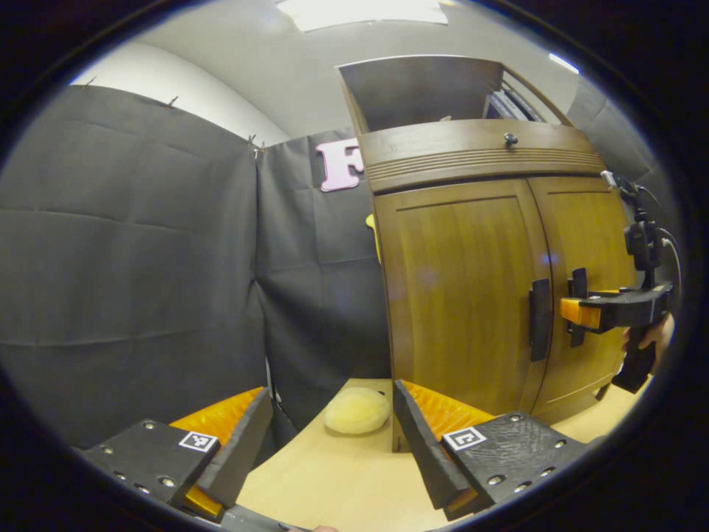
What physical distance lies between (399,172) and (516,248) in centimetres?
25.7

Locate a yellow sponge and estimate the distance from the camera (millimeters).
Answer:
[358, 410], 496 millimeters

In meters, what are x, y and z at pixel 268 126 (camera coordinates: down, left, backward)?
(-1.951, 0.990, -2.280)

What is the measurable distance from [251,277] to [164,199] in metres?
0.559

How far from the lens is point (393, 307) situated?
38.6 centimetres

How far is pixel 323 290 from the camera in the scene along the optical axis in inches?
40.00

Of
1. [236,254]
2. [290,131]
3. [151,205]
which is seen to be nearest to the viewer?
[151,205]

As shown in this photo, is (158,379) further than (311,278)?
No

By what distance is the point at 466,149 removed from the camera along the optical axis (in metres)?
0.368

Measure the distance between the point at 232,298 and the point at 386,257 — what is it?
0.752 meters

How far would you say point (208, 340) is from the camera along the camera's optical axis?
713 millimetres

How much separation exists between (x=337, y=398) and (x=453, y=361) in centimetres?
38.2

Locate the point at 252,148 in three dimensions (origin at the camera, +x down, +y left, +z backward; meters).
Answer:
(-0.899, 0.653, -1.280)

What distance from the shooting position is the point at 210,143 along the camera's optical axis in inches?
37.15

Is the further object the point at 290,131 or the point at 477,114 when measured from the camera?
the point at 290,131

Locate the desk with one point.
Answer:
(337, 481)

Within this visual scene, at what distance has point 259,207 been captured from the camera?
115.3 cm

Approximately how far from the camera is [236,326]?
848 millimetres

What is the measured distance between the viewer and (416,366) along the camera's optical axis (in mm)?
366
